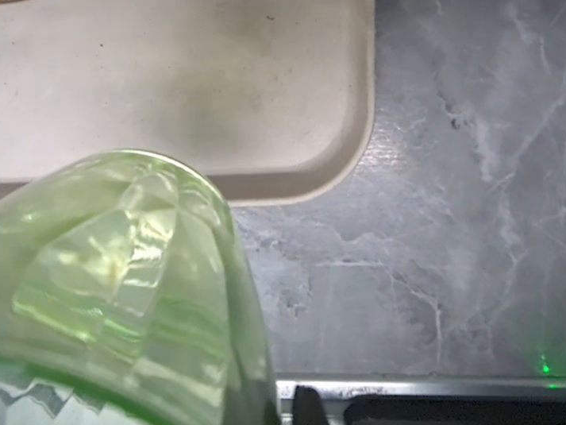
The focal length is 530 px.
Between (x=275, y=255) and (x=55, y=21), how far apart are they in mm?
122

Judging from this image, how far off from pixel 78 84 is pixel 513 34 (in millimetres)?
161

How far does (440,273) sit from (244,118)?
3.98 inches

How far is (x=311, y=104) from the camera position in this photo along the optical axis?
0.197 m

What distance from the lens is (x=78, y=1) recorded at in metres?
0.183

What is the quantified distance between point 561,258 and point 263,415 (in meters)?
0.180

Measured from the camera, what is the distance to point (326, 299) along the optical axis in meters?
0.238

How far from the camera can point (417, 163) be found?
0.685 ft

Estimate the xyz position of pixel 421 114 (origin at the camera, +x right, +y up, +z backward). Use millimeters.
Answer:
(52, 35, -200)

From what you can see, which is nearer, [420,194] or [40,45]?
[40,45]

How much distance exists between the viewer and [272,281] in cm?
23.6

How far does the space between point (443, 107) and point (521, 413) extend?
13.5 centimetres

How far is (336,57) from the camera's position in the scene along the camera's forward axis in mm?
188

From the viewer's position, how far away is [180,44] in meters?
0.189

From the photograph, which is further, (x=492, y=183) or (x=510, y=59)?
(x=492, y=183)

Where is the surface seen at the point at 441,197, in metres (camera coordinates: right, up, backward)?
(0.063, 0.007, -0.215)

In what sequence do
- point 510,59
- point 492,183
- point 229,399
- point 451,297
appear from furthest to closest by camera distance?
point 451,297 > point 492,183 > point 510,59 > point 229,399

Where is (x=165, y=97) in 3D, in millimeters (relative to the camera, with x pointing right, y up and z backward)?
(-44, 42, -198)

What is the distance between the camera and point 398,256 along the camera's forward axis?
22.7cm

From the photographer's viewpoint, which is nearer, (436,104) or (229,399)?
(229,399)

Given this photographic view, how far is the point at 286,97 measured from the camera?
196 mm

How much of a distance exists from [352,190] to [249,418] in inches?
5.59

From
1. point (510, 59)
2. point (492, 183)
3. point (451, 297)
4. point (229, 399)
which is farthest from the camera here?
point (451, 297)
